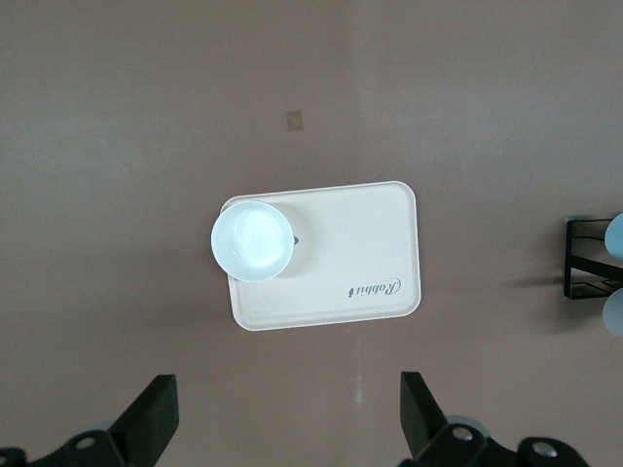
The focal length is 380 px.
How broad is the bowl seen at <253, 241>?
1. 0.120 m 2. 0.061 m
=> 1
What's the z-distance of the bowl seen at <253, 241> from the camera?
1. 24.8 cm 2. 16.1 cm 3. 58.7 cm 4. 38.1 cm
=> 3
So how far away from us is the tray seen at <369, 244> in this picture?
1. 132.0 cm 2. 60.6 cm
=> 2
